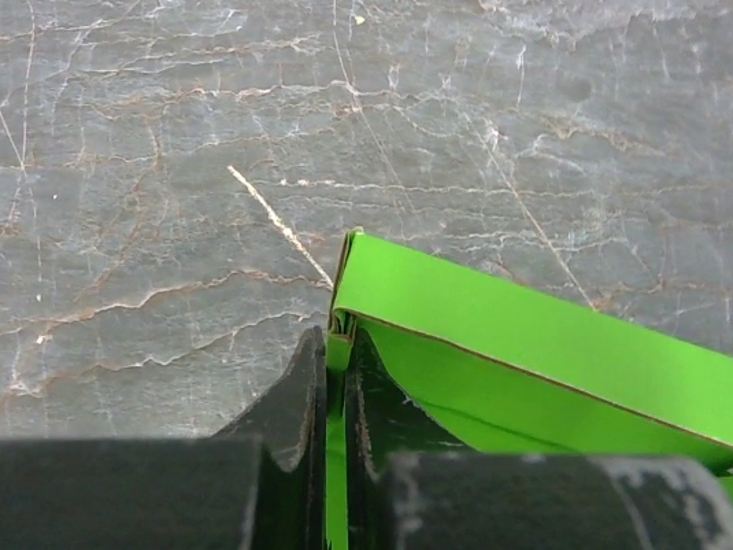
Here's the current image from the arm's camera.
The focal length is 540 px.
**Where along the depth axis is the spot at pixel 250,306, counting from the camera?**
7.2 in

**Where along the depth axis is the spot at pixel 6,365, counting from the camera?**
6.6 in

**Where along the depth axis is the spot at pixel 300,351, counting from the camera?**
5.1 in

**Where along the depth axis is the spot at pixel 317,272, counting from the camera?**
7.4 in

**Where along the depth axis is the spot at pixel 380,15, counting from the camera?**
8.9 in

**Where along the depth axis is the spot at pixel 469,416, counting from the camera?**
6.3 in

